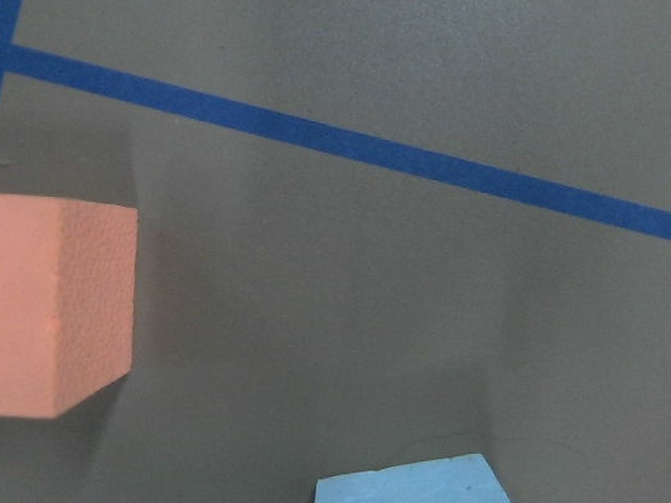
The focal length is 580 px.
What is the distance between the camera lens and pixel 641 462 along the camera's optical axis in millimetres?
217

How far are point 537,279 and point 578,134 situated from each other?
0.06 meters

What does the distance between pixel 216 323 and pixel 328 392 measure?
0.05 metres

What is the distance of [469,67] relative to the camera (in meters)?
0.21

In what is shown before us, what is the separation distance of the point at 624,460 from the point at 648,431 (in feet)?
0.05

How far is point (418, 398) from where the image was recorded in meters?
0.22

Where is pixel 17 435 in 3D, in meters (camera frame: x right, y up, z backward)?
(-0.118, -0.068, -0.218)

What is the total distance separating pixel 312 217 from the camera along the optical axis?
21.5 centimetres

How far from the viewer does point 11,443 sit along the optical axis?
0.714ft

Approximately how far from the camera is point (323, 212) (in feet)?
0.70

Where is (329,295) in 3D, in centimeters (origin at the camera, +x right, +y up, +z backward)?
(-0.2, -1.6, -21.5)

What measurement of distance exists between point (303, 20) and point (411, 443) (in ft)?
0.53

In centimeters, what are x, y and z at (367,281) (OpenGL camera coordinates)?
(1.2, -1.1, -21.5)

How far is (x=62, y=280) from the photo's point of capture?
0.16 metres

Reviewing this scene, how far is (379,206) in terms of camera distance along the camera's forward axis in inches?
8.43

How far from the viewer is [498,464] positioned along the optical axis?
0.22m

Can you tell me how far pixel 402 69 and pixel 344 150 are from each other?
0.119 feet

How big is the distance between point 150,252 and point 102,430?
0.07m
